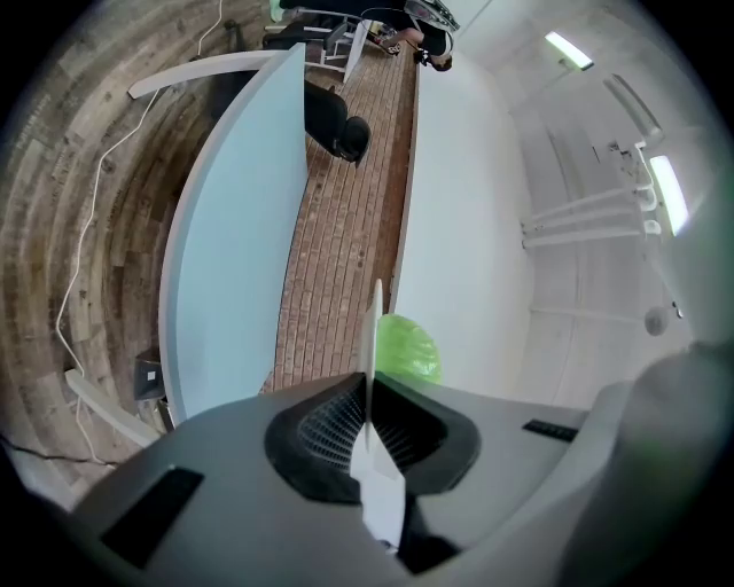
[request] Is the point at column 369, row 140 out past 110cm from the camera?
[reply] no
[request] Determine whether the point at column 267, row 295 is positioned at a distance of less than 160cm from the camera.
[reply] yes
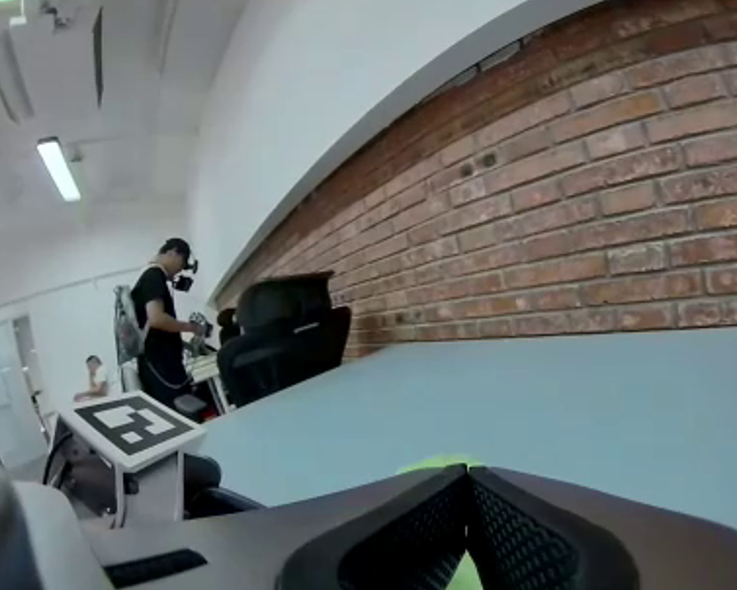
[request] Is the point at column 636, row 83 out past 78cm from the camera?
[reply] no
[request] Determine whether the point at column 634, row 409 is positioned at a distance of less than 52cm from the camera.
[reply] yes
